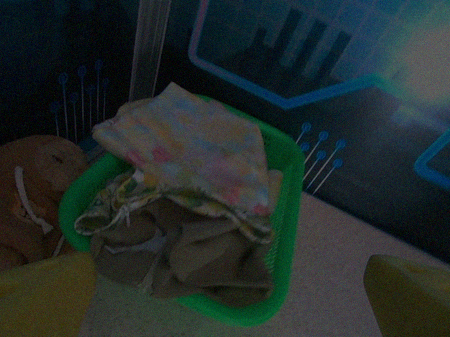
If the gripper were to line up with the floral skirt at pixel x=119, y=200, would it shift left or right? Left.
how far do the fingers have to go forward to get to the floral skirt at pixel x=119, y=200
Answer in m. 0.156 meters.
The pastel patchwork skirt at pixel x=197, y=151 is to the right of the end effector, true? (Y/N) N.
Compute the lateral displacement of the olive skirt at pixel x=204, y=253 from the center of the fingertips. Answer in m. 0.024 meters to the left.
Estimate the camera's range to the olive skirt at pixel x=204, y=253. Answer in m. 0.267 meters.
